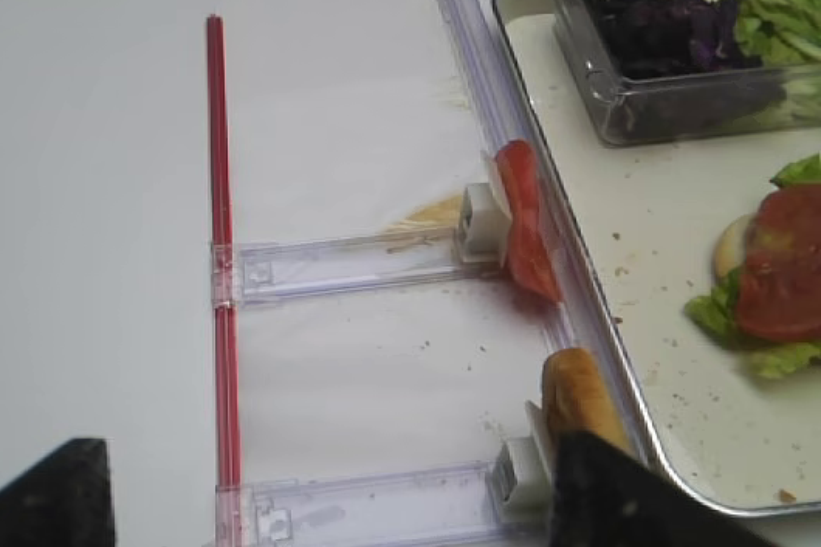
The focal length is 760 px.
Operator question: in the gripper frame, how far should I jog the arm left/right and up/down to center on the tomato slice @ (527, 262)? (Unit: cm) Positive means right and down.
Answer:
9.7, 4.0
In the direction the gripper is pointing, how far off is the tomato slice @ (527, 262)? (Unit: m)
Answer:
0.242
